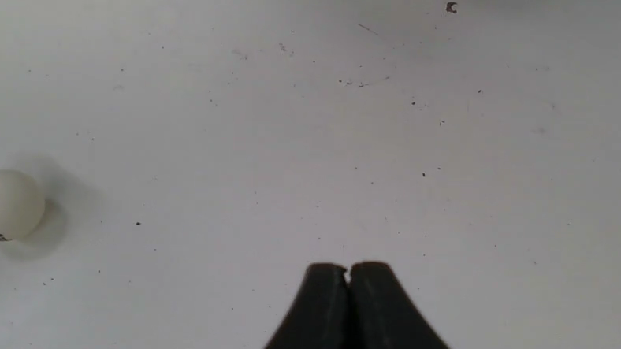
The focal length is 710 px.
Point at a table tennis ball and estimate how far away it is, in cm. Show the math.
Position in the image: (5, 203)
Edge pixels: (5, 170), (5, 240)
Apparent size = 240 − 170 = 70 px
Real size ≈ 4.0 cm
Distance = focal length × real size ÷ apparent size = 710 × 4.0 ÷ 70 = 40.6 cm
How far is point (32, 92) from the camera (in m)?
0.472
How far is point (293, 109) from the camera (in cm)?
47.5
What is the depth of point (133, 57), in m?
0.490
